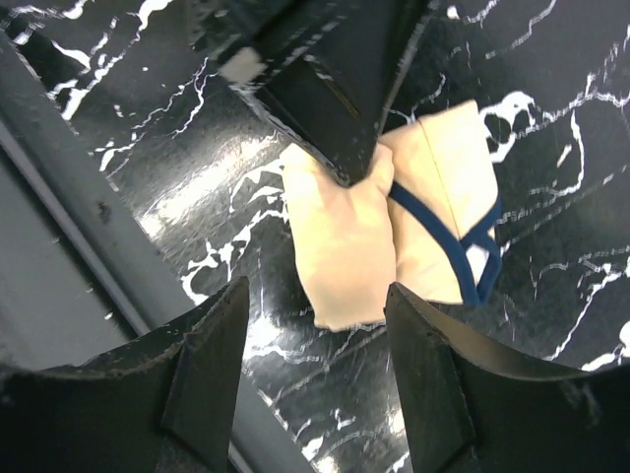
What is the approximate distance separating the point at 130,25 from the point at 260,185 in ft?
0.363

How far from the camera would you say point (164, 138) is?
205 mm

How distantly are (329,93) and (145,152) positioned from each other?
0.122 m

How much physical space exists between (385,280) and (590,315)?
0.113 meters

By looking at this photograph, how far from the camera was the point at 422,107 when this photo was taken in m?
0.195

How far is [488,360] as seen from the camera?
0.248 feet

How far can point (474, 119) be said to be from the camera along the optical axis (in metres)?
0.183

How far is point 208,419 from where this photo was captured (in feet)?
0.317

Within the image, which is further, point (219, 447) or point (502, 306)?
point (502, 306)

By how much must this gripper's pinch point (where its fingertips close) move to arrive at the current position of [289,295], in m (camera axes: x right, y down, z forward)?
(-0.014, 0.009, 0.055)

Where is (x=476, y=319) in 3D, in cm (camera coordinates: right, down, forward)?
(8.2, 4.1, 19.8)

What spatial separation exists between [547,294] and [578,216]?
4.2 cm

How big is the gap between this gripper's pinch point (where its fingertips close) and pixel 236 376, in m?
0.042

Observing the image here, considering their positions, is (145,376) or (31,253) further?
(31,253)

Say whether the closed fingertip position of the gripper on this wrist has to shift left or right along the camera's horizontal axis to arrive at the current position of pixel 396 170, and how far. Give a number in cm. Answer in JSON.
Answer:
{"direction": "right", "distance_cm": 3.9}

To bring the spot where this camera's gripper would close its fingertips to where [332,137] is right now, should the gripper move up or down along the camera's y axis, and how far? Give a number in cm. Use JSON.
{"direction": "up", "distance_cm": 5.9}

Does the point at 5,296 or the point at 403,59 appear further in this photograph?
the point at 5,296

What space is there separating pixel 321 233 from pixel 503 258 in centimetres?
9.7

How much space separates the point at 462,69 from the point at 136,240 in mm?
193

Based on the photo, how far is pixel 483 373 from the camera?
0.064 meters

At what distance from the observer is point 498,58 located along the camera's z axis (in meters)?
0.191

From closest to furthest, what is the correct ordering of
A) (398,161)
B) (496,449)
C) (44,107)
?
(496,449) < (398,161) < (44,107)

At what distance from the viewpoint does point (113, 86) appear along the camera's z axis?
205 millimetres

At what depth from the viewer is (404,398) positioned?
11.8cm

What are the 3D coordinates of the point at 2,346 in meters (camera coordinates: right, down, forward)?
(-0.176, 0.059, 0.212)

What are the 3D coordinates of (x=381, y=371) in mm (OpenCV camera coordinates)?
(33, 69, 203)

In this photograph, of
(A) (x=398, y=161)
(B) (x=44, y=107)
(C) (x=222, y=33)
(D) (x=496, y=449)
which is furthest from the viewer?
(B) (x=44, y=107)
